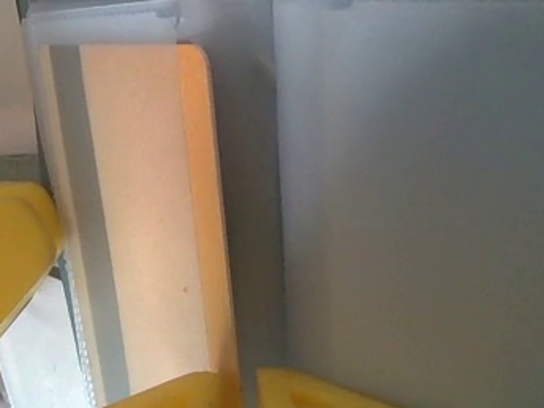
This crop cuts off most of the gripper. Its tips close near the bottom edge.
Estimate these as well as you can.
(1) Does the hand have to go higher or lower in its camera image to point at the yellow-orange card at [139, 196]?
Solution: Up.
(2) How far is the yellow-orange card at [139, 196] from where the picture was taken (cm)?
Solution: 10.6 centimetres.
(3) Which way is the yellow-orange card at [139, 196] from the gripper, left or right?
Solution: Left.
